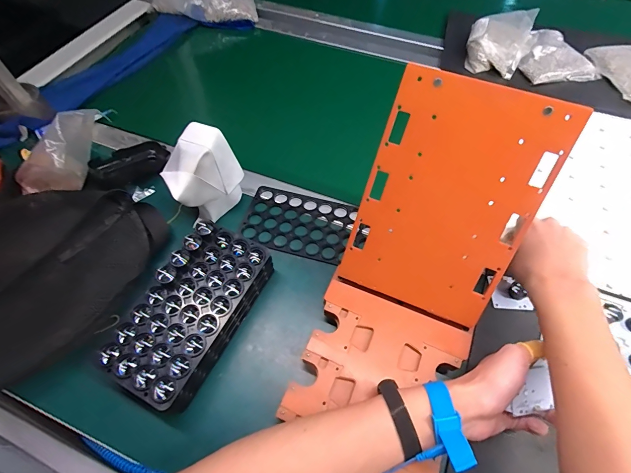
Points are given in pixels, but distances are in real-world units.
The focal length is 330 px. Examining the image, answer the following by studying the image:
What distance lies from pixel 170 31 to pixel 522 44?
0.74 m

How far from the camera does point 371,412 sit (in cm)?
28.6

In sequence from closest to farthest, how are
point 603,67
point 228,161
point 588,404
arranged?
point 588,404 → point 228,161 → point 603,67

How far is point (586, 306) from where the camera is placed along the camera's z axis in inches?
11.57

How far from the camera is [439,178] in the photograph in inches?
12.94

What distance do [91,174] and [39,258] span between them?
5.44 inches

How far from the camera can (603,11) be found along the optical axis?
945 millimetres

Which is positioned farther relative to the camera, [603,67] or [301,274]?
[603,67]

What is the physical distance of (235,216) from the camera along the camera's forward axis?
19.29 inches

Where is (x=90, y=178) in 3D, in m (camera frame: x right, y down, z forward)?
(-0.330, -0.085, 0.483)

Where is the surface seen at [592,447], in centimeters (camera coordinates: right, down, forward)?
(19.1, 14.6, 22.7)

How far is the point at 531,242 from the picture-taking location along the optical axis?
0.36 meters

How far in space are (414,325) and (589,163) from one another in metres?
0.43

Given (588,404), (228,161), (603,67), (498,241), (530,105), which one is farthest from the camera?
(603,67)

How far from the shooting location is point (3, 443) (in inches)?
18.53

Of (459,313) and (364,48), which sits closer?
(459,313)

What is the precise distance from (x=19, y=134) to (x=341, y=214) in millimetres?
551

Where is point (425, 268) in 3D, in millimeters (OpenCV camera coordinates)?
(119, 35, 357)

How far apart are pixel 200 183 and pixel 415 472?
385mm

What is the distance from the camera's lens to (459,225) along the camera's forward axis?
337mm

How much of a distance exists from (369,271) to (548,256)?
0.19 metres

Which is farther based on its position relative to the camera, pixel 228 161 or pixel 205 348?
pixel 228 161

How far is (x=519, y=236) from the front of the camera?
0.32 meters
